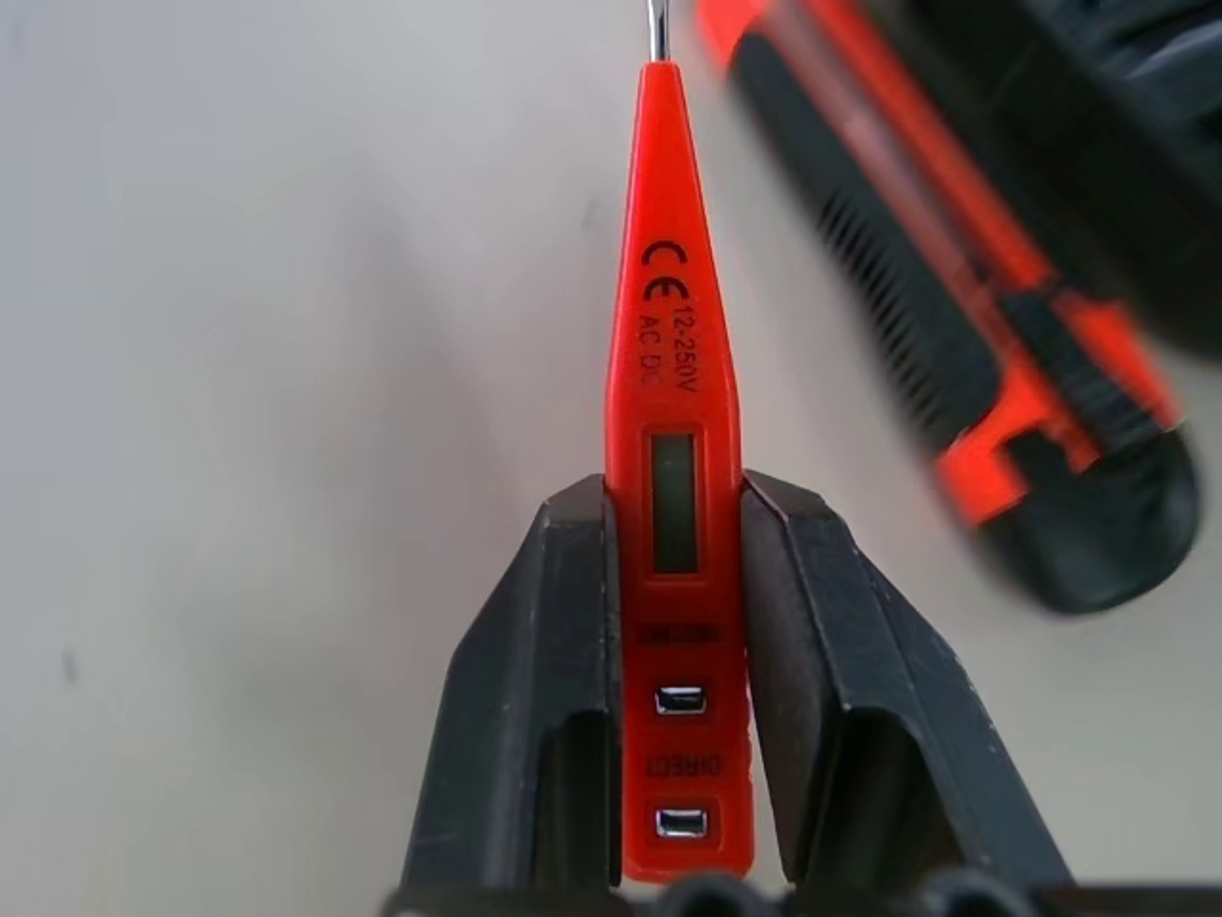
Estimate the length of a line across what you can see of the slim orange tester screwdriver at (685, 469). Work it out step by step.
Real span ≈ 1.5 cm
Edge pixels: (606, 473), (741, 467)
Apparent span = √((741 - 606)² + (473 - 467)²) = 135 px
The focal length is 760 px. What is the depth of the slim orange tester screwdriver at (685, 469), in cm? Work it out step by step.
Depth = focal length · real span / apparent span = 760 · 1.5 / 135 = 8.4 cm
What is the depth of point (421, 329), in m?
0.13
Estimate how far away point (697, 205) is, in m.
0.09
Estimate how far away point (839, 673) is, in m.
0.06
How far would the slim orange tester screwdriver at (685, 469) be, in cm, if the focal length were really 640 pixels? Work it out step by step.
Depth = focal length · real span / apparent span = 640 · 1.5 / 135 = 7.1 cm
